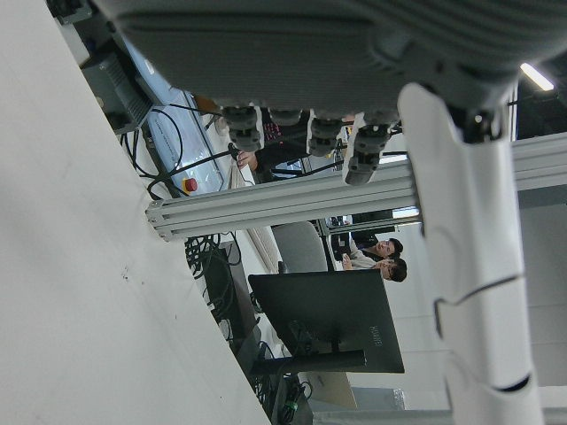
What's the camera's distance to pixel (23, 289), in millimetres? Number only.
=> 425
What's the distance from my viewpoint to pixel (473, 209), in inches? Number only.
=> 3.0
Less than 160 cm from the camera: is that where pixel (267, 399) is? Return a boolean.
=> true
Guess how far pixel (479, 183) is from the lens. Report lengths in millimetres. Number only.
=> 75
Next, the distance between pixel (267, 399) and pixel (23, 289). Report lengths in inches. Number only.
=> 35.4
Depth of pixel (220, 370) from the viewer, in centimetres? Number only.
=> 82.1
